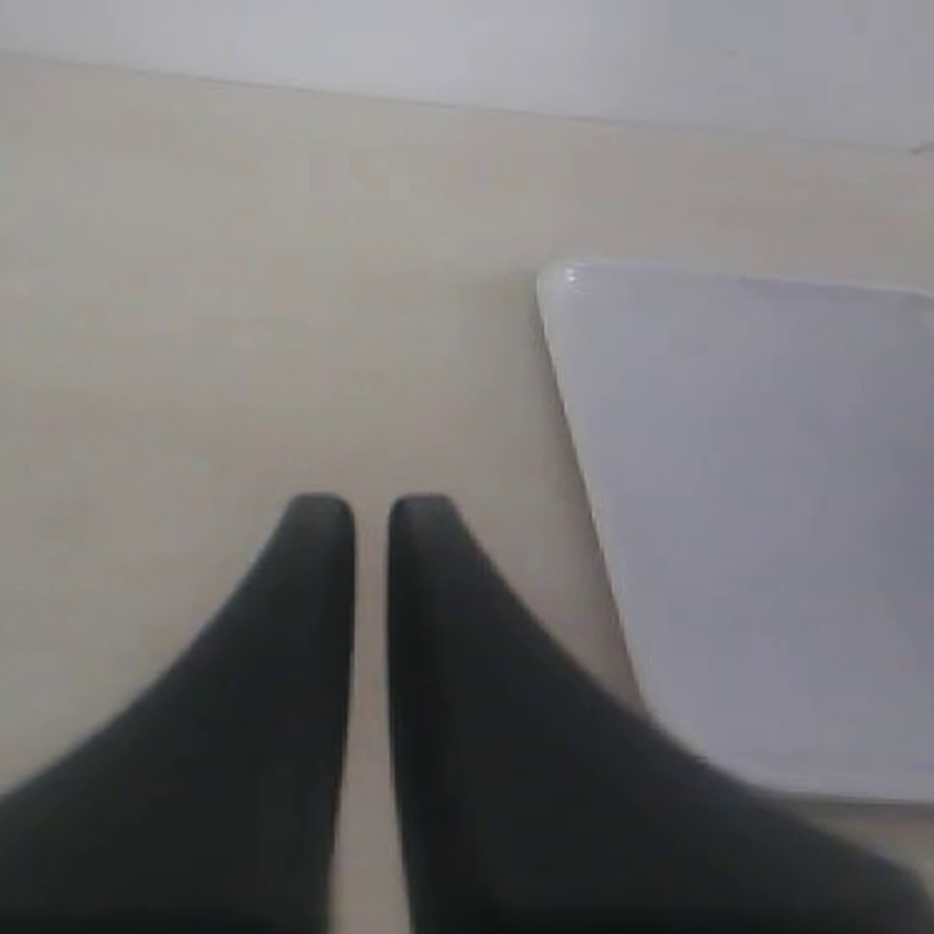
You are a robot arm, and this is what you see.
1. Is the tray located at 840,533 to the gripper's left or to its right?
Right, as far as I can tell.
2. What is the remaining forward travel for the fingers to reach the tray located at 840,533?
Around 0.254 m to go.
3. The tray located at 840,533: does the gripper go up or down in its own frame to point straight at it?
You'd move down.
